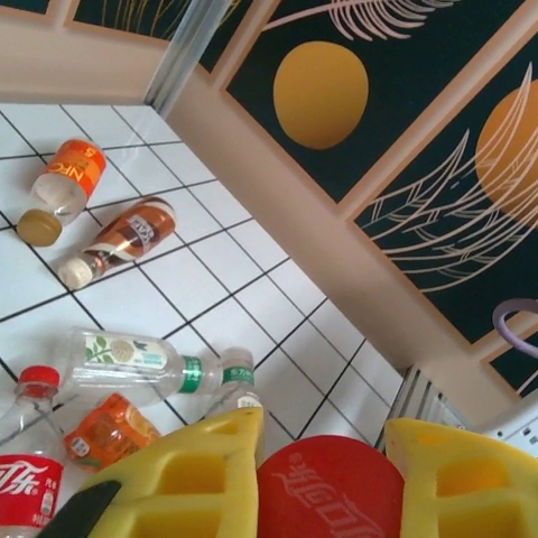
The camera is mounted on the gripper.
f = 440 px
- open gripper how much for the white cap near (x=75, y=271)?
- 32 mm
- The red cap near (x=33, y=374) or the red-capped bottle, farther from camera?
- the red cap
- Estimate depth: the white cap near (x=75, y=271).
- 470 mm
